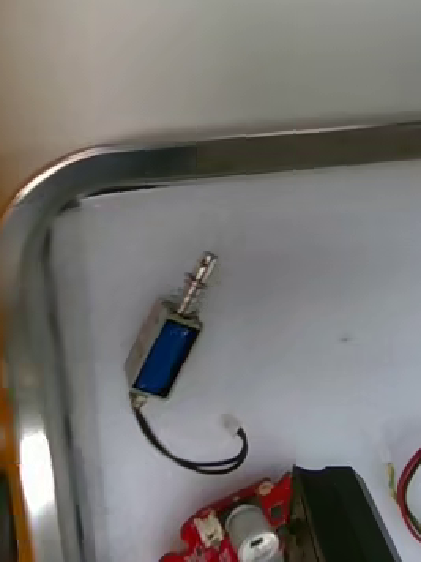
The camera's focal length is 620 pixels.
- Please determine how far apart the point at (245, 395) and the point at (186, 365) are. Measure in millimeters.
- 27 millimeters
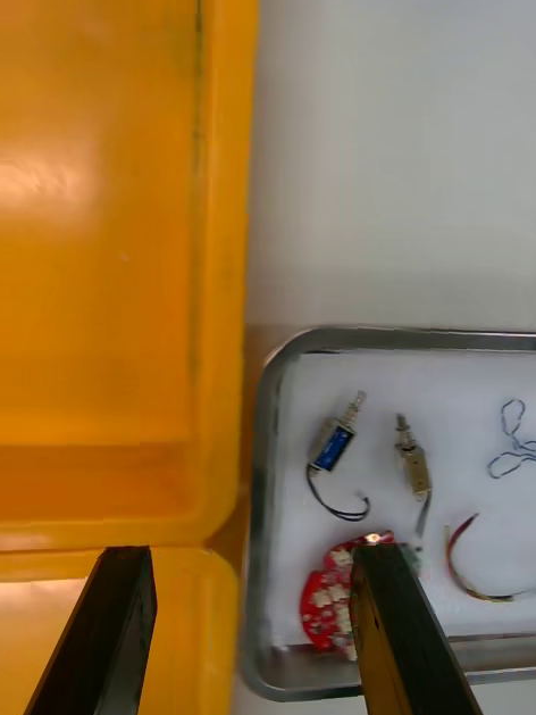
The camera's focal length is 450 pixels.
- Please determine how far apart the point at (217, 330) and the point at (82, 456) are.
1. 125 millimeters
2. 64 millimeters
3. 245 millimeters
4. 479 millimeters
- 1
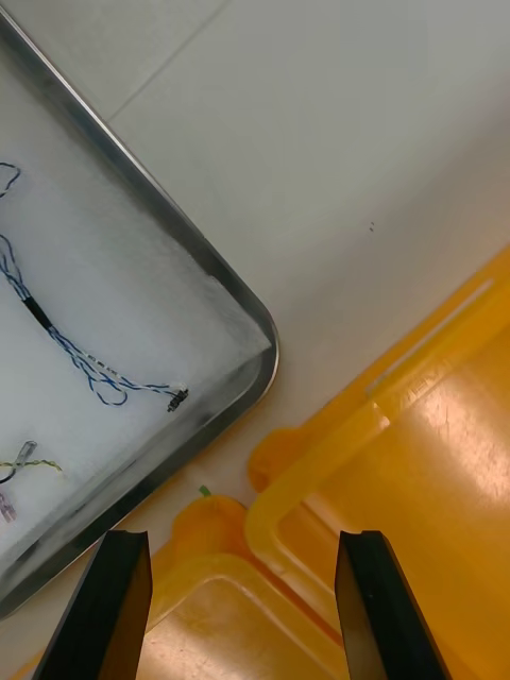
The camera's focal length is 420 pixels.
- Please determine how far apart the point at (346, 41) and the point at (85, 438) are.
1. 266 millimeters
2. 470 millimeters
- 1
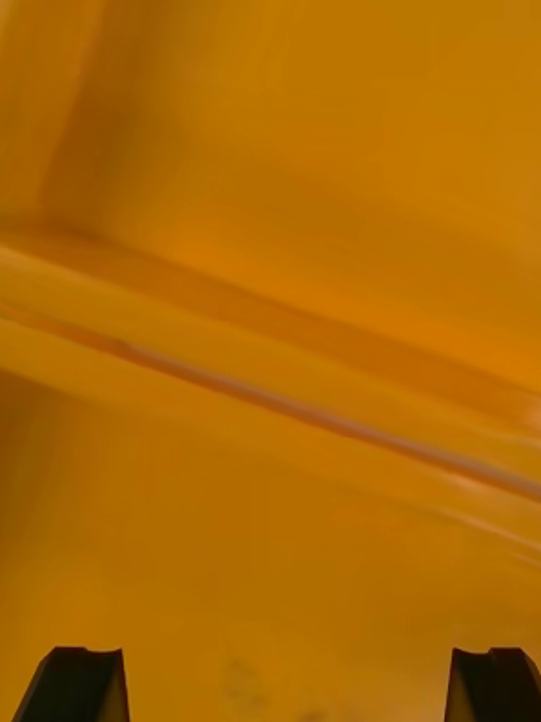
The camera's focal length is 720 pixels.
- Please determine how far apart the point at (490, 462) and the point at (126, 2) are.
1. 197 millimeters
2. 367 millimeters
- 1
